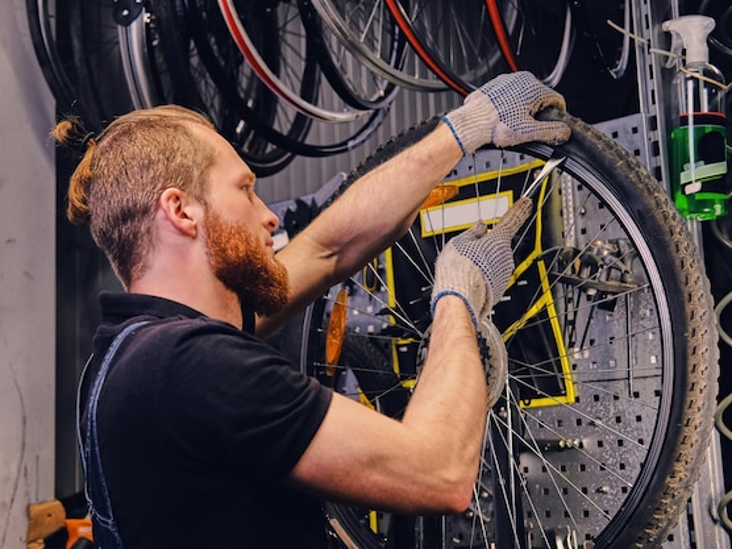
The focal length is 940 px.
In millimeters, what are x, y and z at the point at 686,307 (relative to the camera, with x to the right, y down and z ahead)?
(486, 50, 1428)

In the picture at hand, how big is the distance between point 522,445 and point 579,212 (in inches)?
18.2

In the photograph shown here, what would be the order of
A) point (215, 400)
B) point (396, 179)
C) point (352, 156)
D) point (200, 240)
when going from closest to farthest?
point (215, 400)
point (200, 240)
point (396, 179)
point (352, 156)

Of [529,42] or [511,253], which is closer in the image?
[511,253]

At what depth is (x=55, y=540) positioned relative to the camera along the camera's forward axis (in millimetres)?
2267

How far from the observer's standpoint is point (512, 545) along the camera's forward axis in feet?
4.98

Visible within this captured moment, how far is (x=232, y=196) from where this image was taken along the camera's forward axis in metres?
1.42

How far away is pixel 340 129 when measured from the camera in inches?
101

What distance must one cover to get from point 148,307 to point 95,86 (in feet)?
5.23

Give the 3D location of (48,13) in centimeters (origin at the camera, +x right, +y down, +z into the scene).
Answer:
(-83, -68, 246)

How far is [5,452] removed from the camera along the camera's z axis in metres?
2.26

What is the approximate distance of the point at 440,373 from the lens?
1.27m

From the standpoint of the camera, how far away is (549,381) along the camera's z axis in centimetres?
183

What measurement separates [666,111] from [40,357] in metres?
1.61

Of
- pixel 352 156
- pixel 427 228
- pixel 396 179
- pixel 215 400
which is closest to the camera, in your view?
pixel 215 400

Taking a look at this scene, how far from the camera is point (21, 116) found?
2.41 m

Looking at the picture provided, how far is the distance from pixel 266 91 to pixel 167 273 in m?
1.51

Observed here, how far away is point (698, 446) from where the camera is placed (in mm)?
1405

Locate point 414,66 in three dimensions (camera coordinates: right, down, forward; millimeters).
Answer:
(126, -544, 2459)

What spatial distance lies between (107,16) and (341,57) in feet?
2.62

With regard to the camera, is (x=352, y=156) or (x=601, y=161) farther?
(x=352, y=156)

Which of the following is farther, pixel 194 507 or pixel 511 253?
pixel 511 253

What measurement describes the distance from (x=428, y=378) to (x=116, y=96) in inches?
75.9
